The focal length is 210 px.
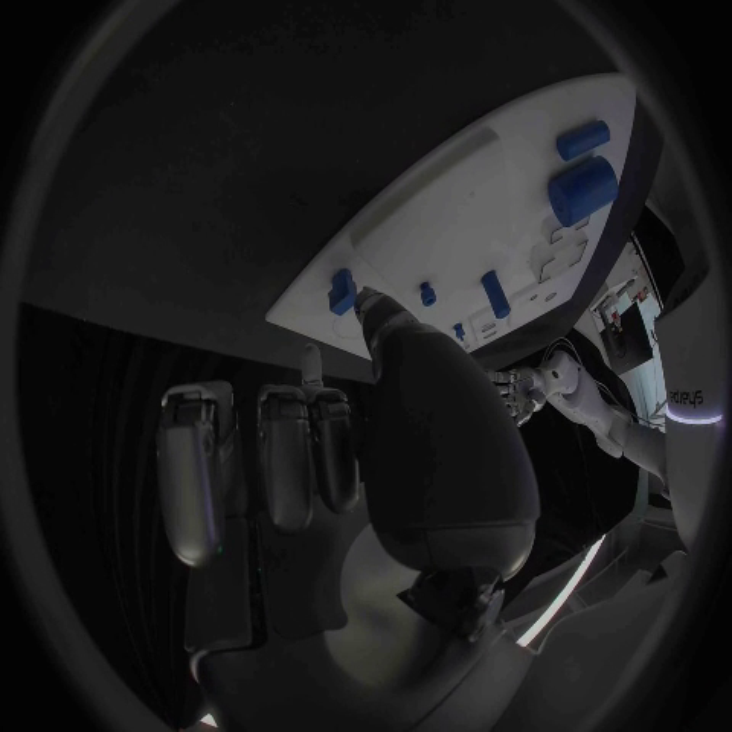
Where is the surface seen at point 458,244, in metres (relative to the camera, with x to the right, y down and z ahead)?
(0.076, -0.075, 0.139)

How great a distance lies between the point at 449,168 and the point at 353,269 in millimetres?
96

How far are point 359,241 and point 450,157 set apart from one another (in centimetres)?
7.3

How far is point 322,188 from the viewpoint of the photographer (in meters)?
0.110

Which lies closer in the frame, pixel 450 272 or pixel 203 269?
pixel 203 269

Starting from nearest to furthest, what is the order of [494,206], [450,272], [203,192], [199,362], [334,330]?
[203,192] < [494,206] < [450,272] < [334,330] < [199,362]

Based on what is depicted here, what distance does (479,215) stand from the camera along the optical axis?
0.387 feet

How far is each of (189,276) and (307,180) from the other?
0.119 metres

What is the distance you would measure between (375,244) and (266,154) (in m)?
0.083

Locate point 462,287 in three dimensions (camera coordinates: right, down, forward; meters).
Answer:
(0.103, -0.062, 0.187)

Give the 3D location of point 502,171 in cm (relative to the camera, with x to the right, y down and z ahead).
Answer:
(9.0, -9.8, 8.9)

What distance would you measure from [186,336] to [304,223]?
181mm

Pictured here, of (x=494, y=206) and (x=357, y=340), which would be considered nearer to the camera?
(x=494, y=206)

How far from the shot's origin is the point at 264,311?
193mm

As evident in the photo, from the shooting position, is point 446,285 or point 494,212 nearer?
point 494,212

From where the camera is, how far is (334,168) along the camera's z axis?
10.1 centimetres

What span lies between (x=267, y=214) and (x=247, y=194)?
0.058ft

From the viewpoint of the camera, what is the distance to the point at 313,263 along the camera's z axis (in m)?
0.152

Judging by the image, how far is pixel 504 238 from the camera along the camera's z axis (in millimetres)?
137

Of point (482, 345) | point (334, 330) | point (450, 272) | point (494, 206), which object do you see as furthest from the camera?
point (482, 345)

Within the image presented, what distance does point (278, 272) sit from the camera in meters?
0.158

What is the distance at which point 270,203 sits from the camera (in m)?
0.109

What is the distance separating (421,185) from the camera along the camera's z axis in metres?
0.102
